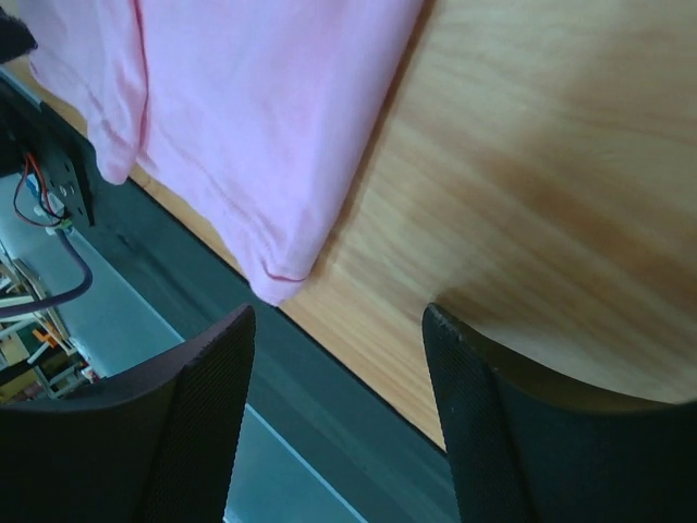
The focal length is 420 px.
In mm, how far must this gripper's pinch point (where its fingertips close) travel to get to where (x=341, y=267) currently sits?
25

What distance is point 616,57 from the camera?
8.1 centimetres

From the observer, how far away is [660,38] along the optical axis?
2.97 inches

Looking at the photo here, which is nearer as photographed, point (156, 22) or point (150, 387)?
point (150, 387)

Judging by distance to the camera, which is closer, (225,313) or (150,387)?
(150,387)

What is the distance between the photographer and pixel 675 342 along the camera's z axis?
0.324 ft

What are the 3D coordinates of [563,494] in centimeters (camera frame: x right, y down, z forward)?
(3.3, 3.5, 6.2)

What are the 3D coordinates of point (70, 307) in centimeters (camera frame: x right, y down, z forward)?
(-39.6, 7.0, 60.4)

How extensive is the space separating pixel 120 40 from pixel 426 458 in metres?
0.227

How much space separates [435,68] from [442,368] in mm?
84

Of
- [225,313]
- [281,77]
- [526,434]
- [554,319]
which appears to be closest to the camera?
[526,434]

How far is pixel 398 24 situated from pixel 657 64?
56 mm

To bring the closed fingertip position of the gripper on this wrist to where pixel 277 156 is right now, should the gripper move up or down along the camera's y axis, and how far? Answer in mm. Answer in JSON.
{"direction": "up", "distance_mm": 59}

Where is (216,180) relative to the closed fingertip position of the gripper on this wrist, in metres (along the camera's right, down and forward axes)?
(-0.056, -0.056, 0.039)

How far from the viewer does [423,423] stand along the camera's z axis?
18.2 cm

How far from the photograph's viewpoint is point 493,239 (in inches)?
4.62

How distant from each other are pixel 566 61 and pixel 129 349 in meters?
0.504

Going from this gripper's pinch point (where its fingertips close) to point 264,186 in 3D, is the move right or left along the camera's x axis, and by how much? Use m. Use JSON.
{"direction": "left", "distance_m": 0.031}

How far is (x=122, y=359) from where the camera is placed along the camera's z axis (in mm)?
526

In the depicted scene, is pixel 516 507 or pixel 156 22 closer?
pixel 516 507

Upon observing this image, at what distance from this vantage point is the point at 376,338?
0.175 metres

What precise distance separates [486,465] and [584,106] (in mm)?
79

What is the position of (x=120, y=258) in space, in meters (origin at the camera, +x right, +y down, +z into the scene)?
(-0.180, -0.001, 0.337)

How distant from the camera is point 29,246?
572mm

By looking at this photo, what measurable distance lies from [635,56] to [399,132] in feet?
0.188

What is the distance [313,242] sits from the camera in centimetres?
16.1

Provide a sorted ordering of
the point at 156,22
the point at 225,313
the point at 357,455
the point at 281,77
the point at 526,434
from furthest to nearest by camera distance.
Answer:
the point at 225,313
the point at 357,455
the point at 156,22
the point at 281,77
the point at 526,434
